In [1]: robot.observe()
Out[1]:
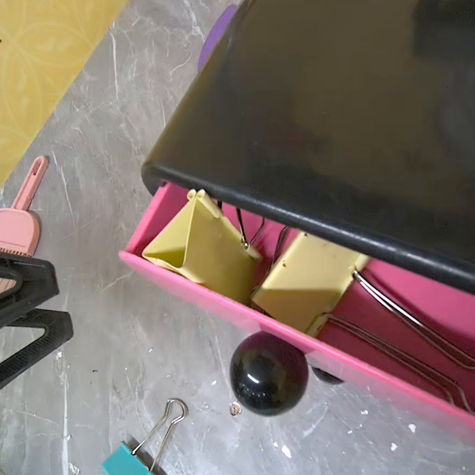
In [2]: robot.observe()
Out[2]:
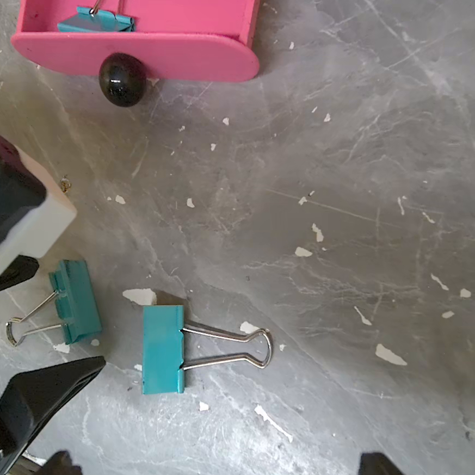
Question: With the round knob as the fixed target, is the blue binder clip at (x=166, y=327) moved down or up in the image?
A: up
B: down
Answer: A

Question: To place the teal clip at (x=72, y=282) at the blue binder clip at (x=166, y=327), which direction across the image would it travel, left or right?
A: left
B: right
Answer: B

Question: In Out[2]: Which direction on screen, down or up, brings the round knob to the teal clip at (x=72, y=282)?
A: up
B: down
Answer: B

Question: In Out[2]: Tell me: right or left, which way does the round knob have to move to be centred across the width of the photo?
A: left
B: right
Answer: B

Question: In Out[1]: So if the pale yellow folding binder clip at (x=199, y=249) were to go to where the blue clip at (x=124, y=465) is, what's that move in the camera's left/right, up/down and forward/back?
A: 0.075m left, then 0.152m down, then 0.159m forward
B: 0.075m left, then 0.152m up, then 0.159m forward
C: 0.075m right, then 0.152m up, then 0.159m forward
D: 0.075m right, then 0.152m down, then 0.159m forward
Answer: A

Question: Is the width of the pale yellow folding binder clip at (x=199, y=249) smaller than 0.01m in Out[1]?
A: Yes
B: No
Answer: B

